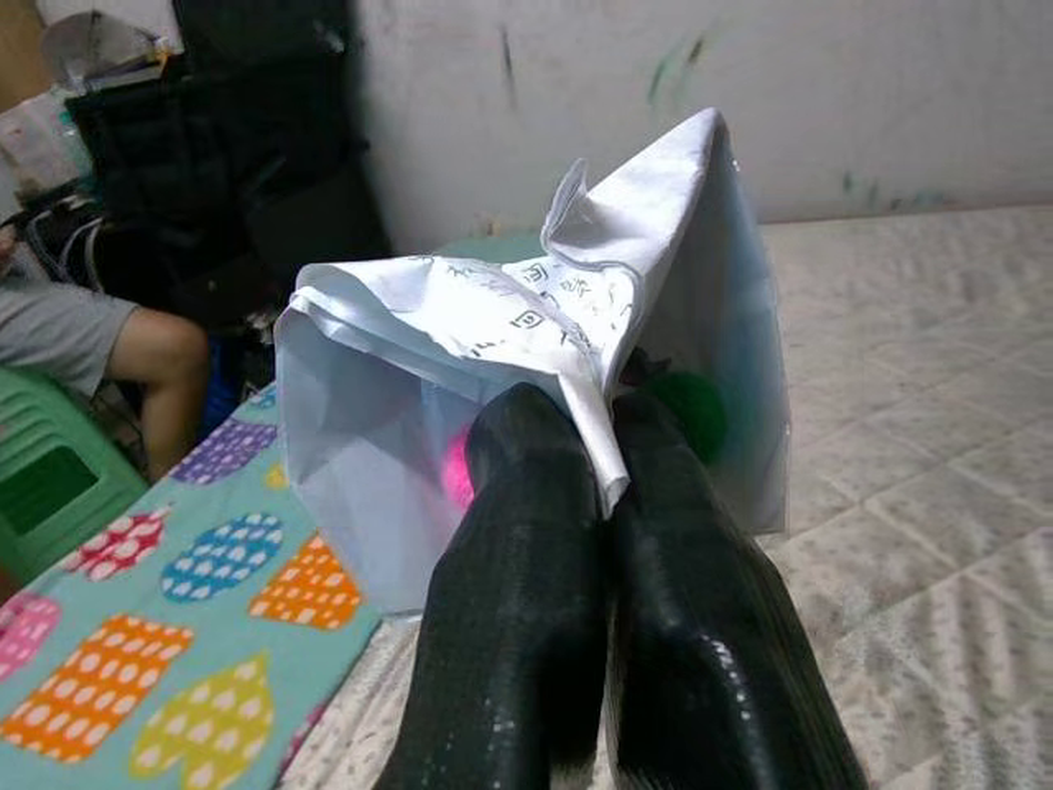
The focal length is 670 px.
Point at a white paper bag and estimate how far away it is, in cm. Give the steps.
Pixel: (397, 349)
Opposite edges: (282, 422), (773, 313)
Size in the image = sqrt((773 - 282)^2 + (422 - 313)^2) = 503 px
True size: about 9.1 cm
Depth = focal length * true size / size in the image = 670 * 9.1 / 503 = 12.1 cm
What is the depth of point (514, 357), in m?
0.097
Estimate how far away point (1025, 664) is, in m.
0.443
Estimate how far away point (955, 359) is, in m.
0.735
